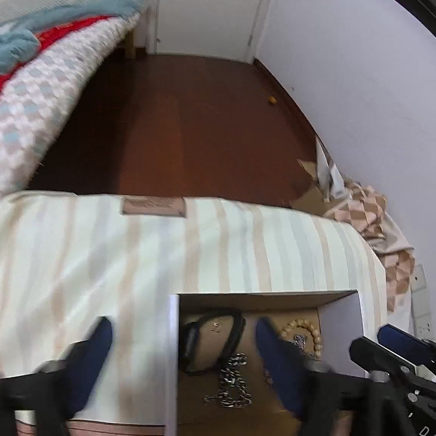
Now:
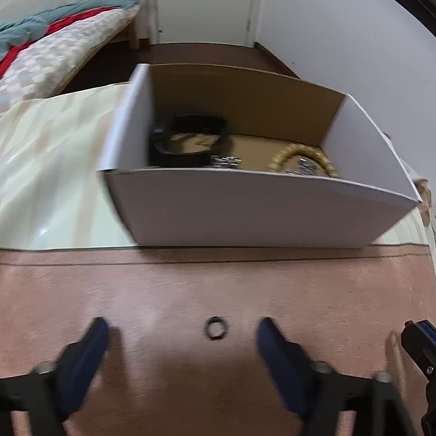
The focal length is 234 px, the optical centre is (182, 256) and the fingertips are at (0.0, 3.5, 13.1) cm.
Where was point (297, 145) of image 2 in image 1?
[296, 321]
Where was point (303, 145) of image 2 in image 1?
[301, 321]
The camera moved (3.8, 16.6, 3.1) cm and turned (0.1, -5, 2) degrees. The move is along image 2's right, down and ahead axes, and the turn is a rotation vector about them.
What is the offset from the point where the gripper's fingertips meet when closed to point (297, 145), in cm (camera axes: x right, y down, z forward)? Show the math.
Same point in image 1: (296, 321)
Lens distortion: too large to triangulate
Depth by eye ≈ 17.9 cm
Right of the camera ≈ 10.6 cm
Down from the camera ≈ -10.3 cm
Offset = (right, down, depth) - fingertips = (10.6, -10.3, 17.9) - (0.0, 3.5, 13.1) = (10.6, -13.8, 4.8) cm
If I closed now, would that point be between the fingertips? no
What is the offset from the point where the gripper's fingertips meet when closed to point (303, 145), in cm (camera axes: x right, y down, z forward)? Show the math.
Same point in image 1: (301, 321)
Lens distortion: too large to triangulate
Depth by eye ≈ 17.9 cm
Right of the camera ≈ 11.3 cm
Down from the camera ≈ -10.3 cm
Offset = (right, down, depth) - fingertips = (11.3, -10.3, 17.9) - (0.0, 3.5, 13.1) = (11.3, -13.8, 4.8) cm
If I closed now, would that point be between the fingertips? no
